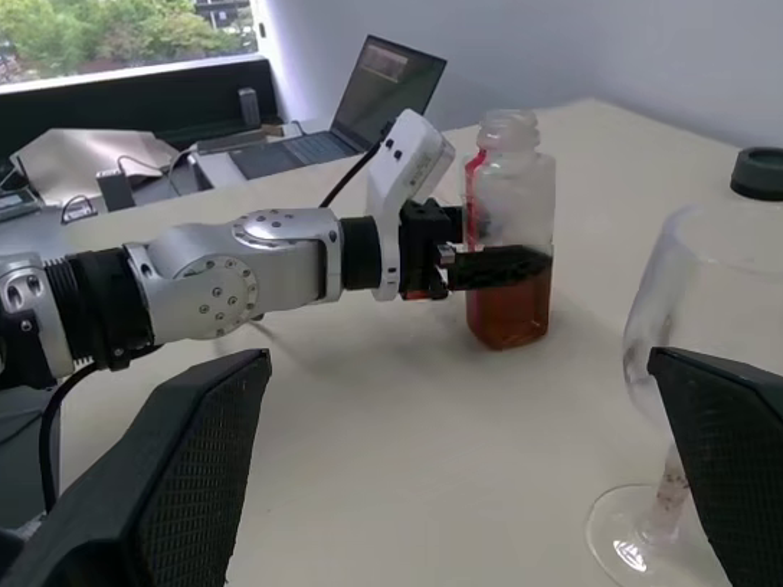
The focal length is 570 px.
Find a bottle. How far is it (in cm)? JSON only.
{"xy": [511, 199], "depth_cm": 34.2}
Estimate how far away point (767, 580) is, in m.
0.07
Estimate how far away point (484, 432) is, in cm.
34.5
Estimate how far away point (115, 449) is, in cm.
6.7
